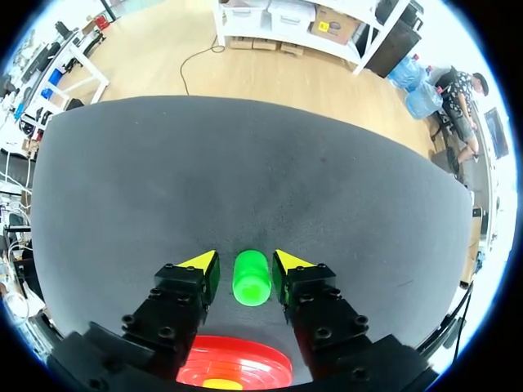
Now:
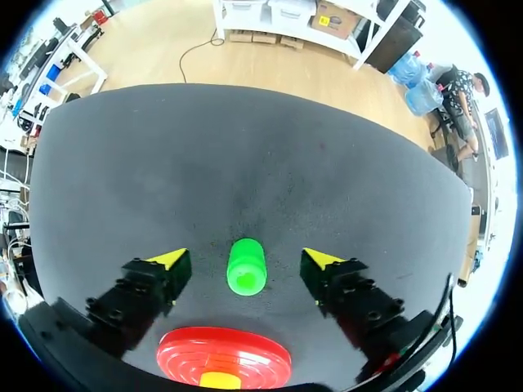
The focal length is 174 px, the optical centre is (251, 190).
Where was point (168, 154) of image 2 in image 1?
[171, 167]
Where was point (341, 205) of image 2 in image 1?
[342, 217]
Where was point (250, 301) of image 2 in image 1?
[253, 311]
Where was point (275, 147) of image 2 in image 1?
[277, 161]
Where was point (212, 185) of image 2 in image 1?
[214, 199]
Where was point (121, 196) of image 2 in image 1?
[124, 207]
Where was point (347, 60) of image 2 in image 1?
[347, 66]
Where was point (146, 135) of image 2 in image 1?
[148, 147]
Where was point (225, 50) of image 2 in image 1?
[225, 57]
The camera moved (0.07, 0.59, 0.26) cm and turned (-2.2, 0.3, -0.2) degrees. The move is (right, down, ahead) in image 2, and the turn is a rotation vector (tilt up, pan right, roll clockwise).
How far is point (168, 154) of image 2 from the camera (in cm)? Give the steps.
In image 1: (171, 167)
Lens distortion: too large to triangulate
Depth by eye ≈ 14.2 cm
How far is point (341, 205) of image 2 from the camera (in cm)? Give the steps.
In image 1: (342, 217)
Lens distortion: too large to triangulate
Depth by eye ≈ 14.2 cm
